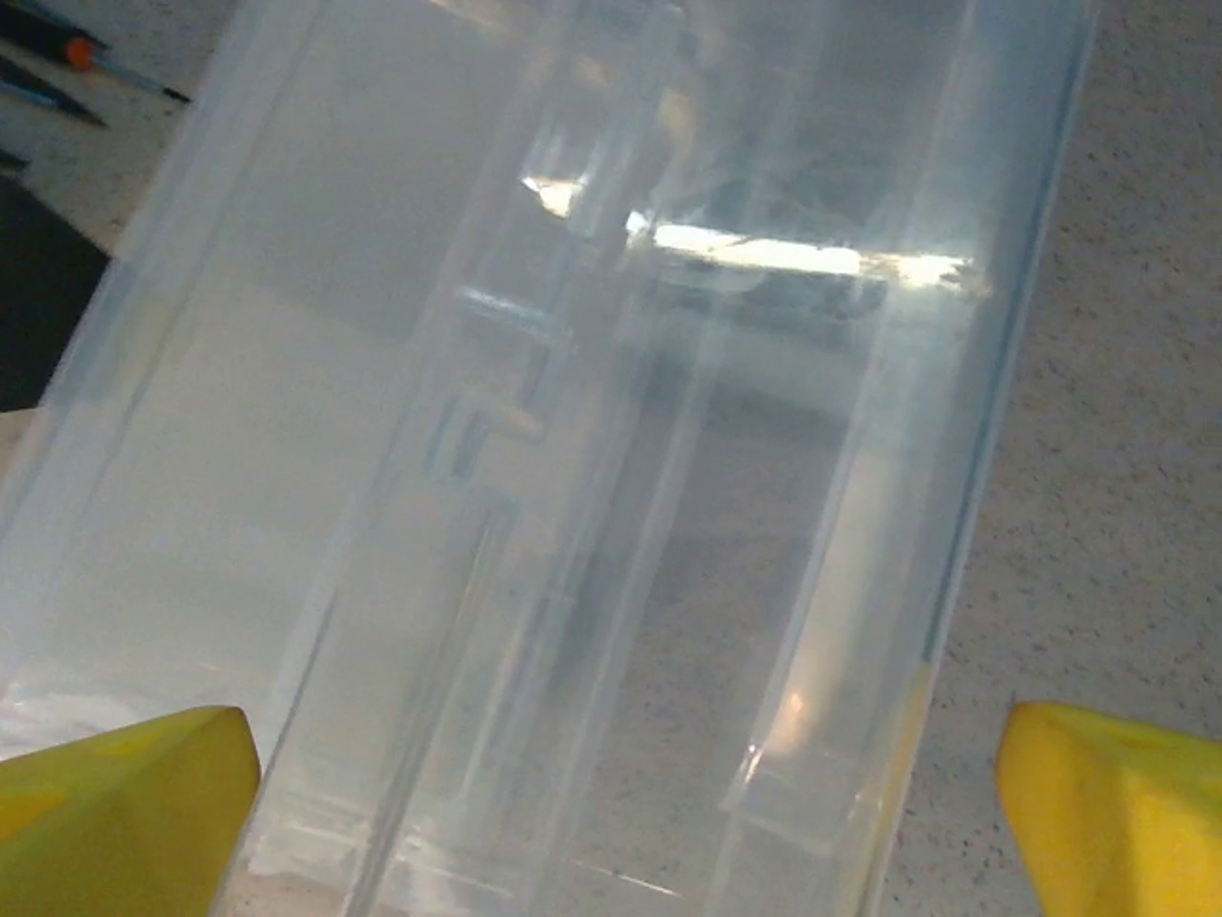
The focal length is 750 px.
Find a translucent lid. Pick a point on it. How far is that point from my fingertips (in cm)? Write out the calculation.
Where the fingertips would meet: pixel (624, 744), depth ≈ 9.3 cm
Translucent lid: pixel (516, 430), depth ≈ 29.3 cm
Ahead = object depth - fingertip depth = 29.3 - 9.3 = 20.0 cm
Right of the fingertips ≈ -3.9 cm
Down from the fingertips ≈ -4.8 cm
Total distance = √(ahead² + right² + down²) = √(20.0² + (-3.9)² + (-4.8)²) = 20.9 cm
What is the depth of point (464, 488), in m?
0.289
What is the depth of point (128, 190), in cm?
30.3
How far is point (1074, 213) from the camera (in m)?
0.334
